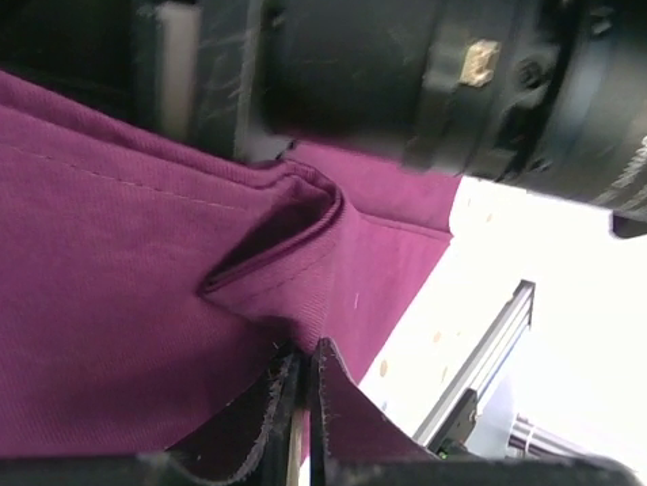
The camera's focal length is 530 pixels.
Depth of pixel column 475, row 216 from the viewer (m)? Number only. 0.512
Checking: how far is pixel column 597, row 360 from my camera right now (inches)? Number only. 28.7
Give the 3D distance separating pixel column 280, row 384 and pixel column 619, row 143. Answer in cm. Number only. 8.2
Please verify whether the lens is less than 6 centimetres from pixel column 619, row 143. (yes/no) no
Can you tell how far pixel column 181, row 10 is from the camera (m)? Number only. 0.098
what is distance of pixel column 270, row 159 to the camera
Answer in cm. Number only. 13.0
